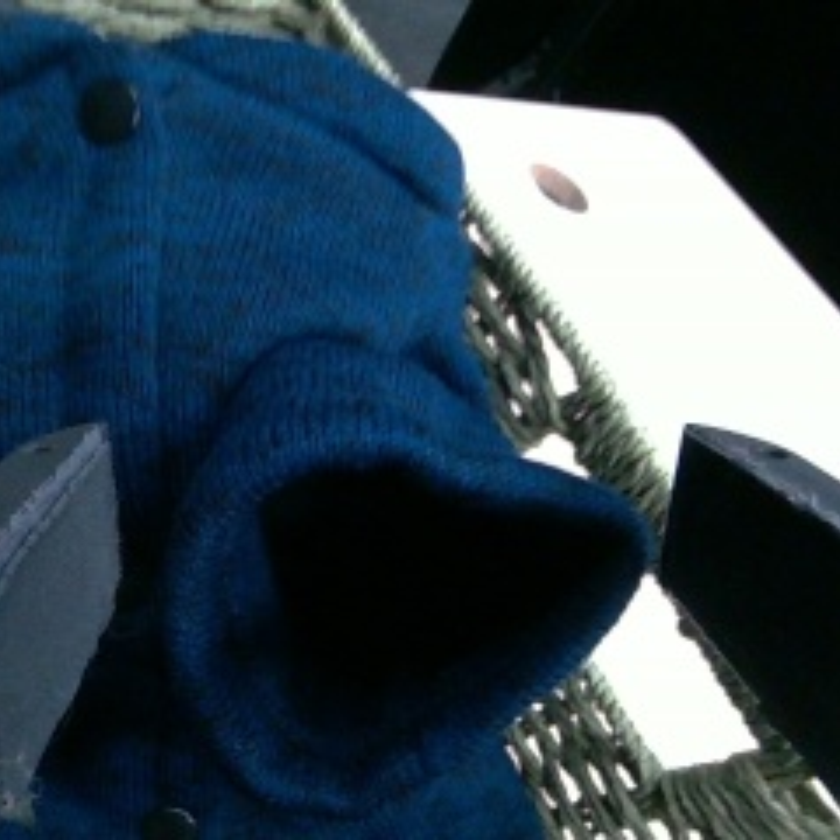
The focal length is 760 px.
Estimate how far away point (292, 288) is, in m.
0.133
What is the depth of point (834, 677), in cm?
7.3
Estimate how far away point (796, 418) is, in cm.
46.9
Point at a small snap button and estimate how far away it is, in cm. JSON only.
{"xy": [110, 99], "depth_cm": 13.6}
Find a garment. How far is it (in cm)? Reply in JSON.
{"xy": [138, 236], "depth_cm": 13.0}
